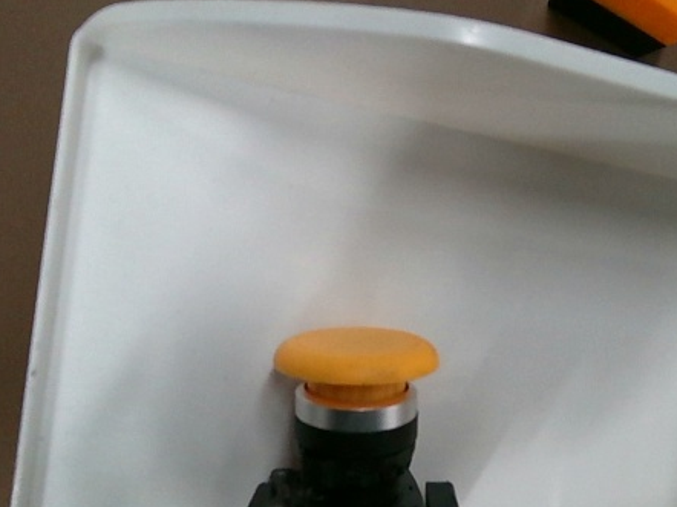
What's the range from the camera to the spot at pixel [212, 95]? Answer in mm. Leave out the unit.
146
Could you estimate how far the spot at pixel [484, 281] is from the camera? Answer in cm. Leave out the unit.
15.9
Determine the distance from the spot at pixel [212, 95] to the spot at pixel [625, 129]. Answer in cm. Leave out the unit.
9.7
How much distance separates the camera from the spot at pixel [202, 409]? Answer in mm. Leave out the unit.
149
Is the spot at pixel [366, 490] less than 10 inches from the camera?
yes
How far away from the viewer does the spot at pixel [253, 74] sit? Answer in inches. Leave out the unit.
5.6
